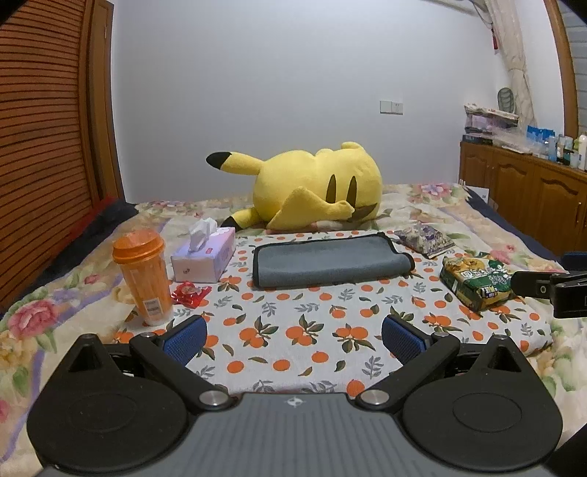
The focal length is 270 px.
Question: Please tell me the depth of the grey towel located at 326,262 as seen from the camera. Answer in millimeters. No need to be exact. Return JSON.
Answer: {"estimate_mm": 518}

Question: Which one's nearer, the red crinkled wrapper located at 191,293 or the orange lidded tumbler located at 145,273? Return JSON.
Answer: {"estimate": "orange lidded tumbler"}

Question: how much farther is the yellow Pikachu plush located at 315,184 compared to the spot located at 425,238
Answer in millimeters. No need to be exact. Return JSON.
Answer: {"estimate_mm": 164}

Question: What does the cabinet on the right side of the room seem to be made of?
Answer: The cabinet seems to be made of brown wood.

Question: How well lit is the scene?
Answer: Brightly and evenly lit

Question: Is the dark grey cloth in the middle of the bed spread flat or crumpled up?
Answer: The dark grey cloth is spread flat.

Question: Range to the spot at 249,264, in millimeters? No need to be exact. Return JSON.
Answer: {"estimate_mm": 553}

